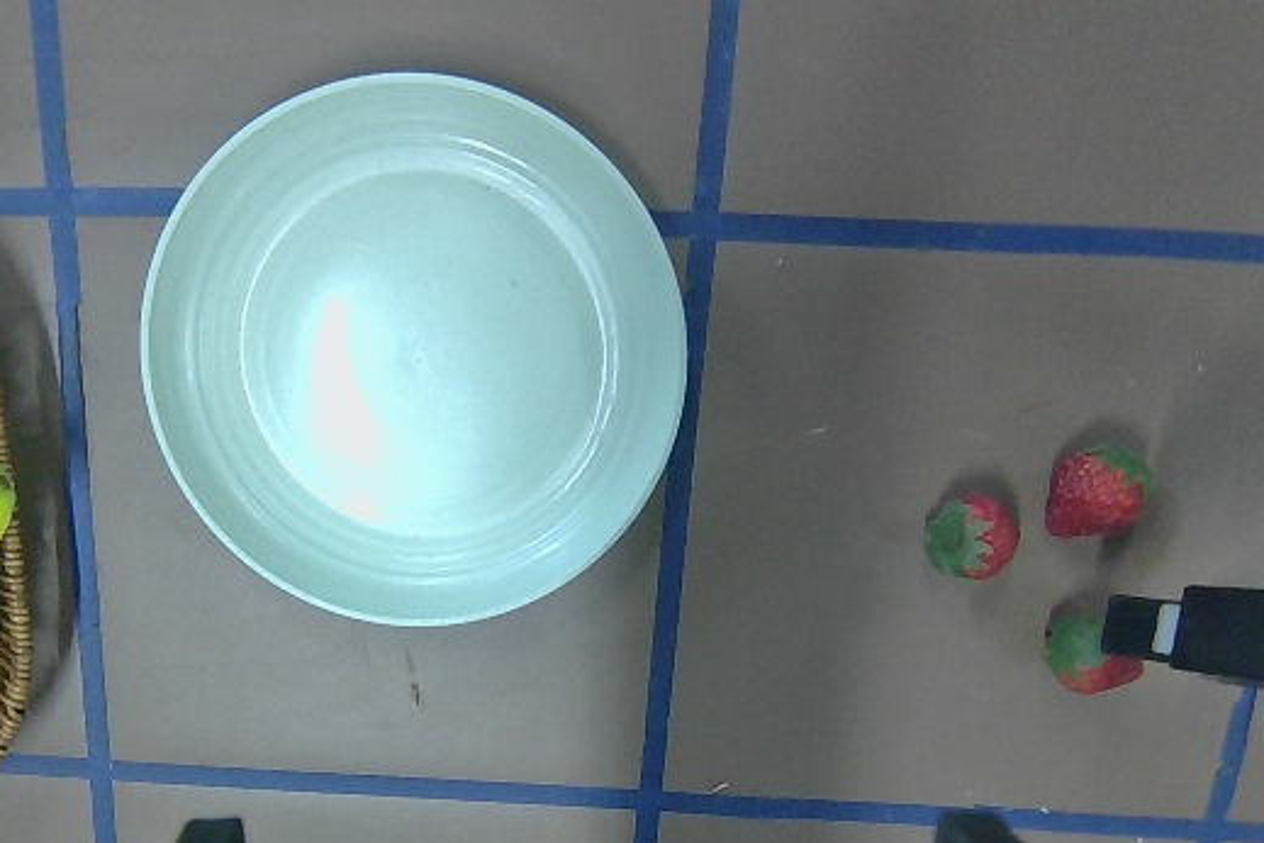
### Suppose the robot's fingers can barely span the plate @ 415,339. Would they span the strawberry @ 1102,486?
yes

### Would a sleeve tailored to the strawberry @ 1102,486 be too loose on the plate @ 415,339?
no

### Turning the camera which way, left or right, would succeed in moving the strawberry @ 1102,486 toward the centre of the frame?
right

